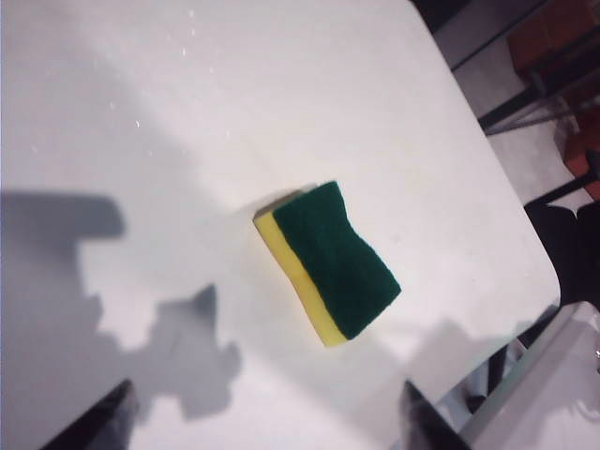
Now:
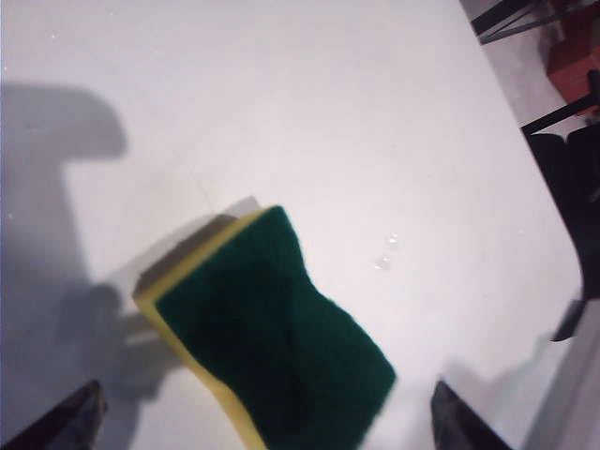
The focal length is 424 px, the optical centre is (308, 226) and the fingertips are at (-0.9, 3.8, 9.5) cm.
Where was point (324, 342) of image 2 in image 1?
[356, 258]
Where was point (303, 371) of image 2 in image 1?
[343, 269]
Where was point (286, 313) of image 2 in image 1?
[335, 237]
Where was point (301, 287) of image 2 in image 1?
[344, 226]
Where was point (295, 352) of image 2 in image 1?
[340, 258]
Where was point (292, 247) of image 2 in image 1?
[341, 204]
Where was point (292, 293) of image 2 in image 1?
[340, 228]
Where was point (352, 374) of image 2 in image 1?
[373, 279]
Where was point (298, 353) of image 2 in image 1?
[341, 259]
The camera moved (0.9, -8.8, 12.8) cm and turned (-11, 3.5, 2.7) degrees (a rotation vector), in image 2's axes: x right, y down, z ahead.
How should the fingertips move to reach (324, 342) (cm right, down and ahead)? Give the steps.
Match in image 1: (356, 258)
Lens distortion: small
With the camera's turn undone = (356, 258) rotated by (11, -3.5, -2.7) degrees = (330, 175)
Parallax in y = 175 − 342 = -167 px
Pixels from centre = 175 − 226 = -51 px
Depth = (focal length × move down − pixels from centre × move ahead) / parallax = (424 × (-8.8) − (-51) × 12.8) / (-167) = (-3731.2 − (-652.8)) / (-167) = -3078.4 / (-167) = 18.4 cm
Right of the camera = (x − centre x) × depth / focal length = (324 − 308) × 18.4 / 424 = 0.7 cm
Down from the camera = (y − centre y) × depth / focal length = (342 − 226) × 18.4 / 424 = 5.0 cm
Offset = (right, down, depth) − fingertips = (0.7, 5.0, 18.4) − (-0.9, 3.8, 9.5) = (1.6, 1.2, 8.9) cm
If I closed now, would that point be between the fingertips? no
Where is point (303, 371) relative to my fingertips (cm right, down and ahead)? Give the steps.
Match in image 1: (343, 269)
Lens distortion: small
With the camera's turn undone = (343, 269) rotated by (11, -3.5, -2.7) degrees = (317, 186)
Parallax in y = 186 − 371 = -185 px
Pixels from centre = 186 − 226 = -40 px
Depth = (focal length × move down − pixels from centre × move ahead) / parallax = (424 × (-8.8) − (-40) × 12.8) / (-185) = (-3731.2 − (-512)) / (-185) = -3219.2 / (-185) = 17.4 cm
Right of the camera = (x − centre x) × depth / focal length = (303 − 308) × 17.4 / 424 = -0.2 cm
Down from the camera = (y − centre y) × depth / focal length = (371 − 226) × 17.4 / 424 = 6.0 cm
Offset = (right, down, depth) − fingertips = (-0.2, 6.0, 17.4) − (-0.9, 3.8, 9.5) = (0.7, 2.2, 7.9) cm
If I closed now, would that point be between the fingertips? no
